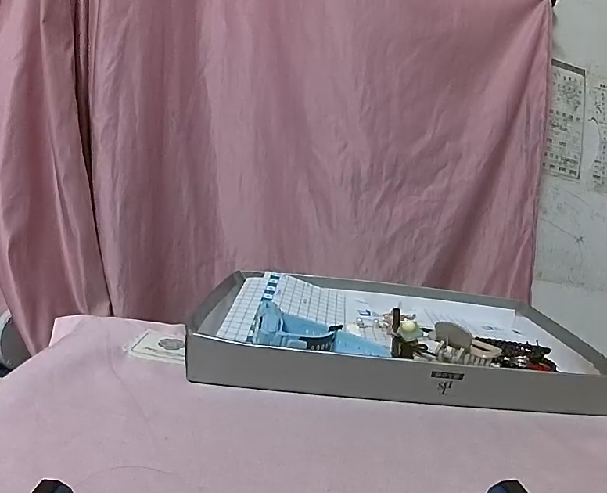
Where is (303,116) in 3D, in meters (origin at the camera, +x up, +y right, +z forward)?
(0.255, 0.001, 0.918)

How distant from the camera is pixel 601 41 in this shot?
3.161ft

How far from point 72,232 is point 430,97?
2.342 feet

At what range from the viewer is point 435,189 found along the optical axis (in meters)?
0.92

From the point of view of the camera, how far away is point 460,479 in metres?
0.23

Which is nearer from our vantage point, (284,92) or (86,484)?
(86,484)

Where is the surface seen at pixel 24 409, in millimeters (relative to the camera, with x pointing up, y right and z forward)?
(-93, -171, 246)

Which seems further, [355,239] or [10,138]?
[355,239]

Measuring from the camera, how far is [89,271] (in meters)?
0.82

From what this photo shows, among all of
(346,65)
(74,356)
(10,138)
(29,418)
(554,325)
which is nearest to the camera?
(29,418)

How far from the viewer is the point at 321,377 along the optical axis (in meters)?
0.31

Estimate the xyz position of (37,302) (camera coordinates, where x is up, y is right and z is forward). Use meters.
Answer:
(-0.078, -0.451, 0.724)

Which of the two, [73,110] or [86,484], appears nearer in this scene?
[86,484]

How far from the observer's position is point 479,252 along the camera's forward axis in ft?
3.13

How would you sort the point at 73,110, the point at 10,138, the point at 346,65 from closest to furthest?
1. the point at 10,138
2. the point at 73,110
3. the point at 346,65

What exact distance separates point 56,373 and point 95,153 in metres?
0.63

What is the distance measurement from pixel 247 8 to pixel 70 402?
0.87 metres

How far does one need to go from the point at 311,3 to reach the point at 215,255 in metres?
0.56

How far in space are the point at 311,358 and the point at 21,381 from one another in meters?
0.20

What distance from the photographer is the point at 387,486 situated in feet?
0.71

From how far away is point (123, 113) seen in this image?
83.4 centimetres

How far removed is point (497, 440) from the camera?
270 mm

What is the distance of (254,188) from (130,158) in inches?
9.83
